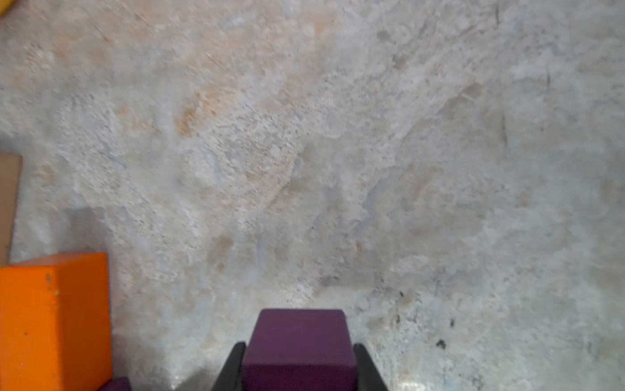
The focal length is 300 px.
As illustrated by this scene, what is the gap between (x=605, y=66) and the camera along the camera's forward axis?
129mm

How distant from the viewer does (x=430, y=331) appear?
0.136 m

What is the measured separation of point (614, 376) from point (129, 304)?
8.61 inches

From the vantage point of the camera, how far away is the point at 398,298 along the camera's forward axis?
137 millimetres

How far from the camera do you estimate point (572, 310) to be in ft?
0.435

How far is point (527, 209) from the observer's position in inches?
5.22

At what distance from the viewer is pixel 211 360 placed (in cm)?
14.3

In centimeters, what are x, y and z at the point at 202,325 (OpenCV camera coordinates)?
(-5.2, 5.7, 14.3)

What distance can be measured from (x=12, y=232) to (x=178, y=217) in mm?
86

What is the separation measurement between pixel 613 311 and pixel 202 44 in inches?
8.40

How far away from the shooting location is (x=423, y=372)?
13.7cm

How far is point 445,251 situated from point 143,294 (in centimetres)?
14.2

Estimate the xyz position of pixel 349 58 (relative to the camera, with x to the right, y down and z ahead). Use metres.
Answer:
(0.016, -0.058, 0.136)

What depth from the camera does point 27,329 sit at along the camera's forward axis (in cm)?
11.9

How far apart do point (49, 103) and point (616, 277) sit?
27.0 centimetres

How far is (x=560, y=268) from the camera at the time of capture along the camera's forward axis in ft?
0.434

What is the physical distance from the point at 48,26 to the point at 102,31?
29mm

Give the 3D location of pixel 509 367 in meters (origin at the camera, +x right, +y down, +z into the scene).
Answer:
(0.087, 0.070, 0.135)
